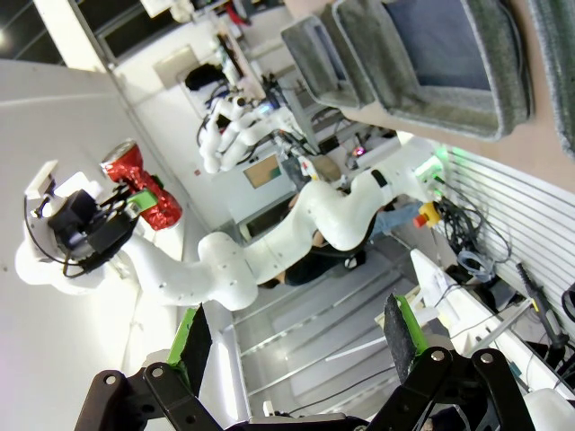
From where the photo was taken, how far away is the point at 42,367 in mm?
1289

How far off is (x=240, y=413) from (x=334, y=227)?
273.6 cm

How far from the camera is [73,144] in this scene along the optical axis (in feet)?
9.182

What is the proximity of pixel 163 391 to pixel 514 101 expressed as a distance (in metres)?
0.399

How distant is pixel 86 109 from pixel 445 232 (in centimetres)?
418.0

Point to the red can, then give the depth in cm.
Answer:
[142, 185], 38.0 cm

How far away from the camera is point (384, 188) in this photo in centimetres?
85.7

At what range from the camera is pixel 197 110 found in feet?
18.098

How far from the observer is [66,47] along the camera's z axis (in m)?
4.130

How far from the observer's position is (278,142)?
2858 millimetres

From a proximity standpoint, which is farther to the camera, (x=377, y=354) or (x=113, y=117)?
(x=113, y=117)

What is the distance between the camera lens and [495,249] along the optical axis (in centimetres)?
78.9

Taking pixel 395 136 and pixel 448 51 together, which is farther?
pixel 395 136

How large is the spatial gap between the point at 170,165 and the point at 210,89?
1578 millimetres

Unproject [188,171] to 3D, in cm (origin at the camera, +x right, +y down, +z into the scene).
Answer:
(-183.3, -95.0, 590.8)

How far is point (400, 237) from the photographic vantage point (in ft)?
13.724

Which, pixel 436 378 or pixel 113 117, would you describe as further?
pixel 113 117

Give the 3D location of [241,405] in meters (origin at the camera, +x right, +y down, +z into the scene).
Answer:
(-0.445, 1.788, 2.867)

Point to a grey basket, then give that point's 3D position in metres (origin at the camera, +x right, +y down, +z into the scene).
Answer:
(423, 84), at (0.236, -0.238, 0.499)
